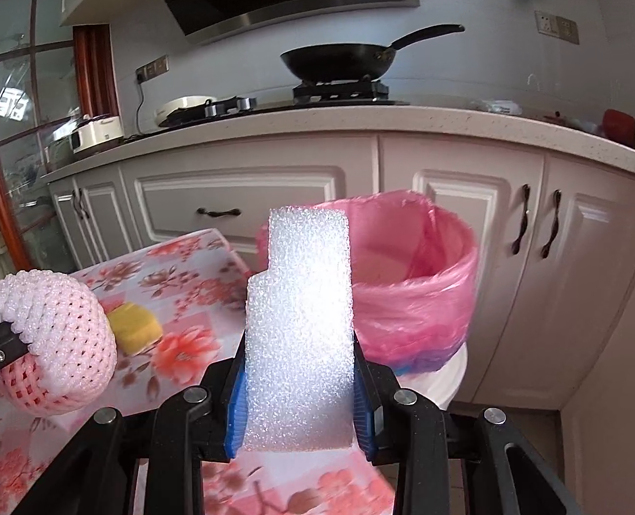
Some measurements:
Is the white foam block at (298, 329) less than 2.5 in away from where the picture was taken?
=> No.
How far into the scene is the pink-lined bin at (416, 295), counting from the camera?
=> 22.8 cm.
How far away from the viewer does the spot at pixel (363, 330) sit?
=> 24.7 cm.
